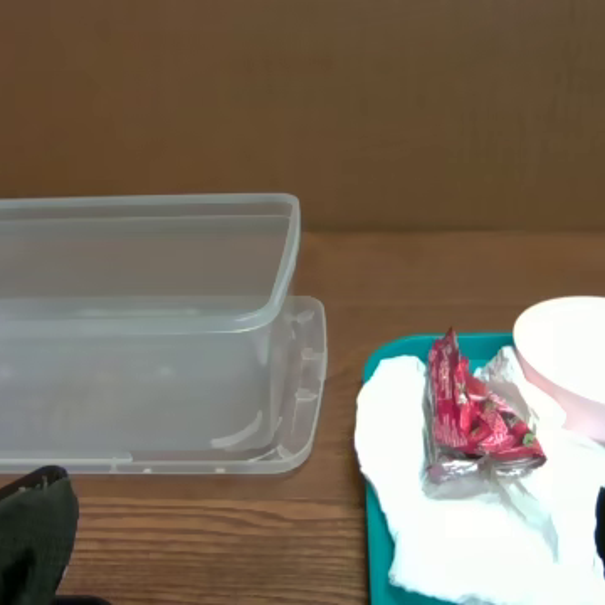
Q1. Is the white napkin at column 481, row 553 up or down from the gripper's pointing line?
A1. down

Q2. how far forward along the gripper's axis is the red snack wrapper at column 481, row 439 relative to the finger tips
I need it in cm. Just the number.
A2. 16.4

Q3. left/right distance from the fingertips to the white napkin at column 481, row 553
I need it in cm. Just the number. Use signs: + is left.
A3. -6.6

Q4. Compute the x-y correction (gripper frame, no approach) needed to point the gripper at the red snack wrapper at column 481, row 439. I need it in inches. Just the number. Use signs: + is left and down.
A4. -3.0, 4.9

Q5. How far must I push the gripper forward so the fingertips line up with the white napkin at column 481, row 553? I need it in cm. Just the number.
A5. 10.4

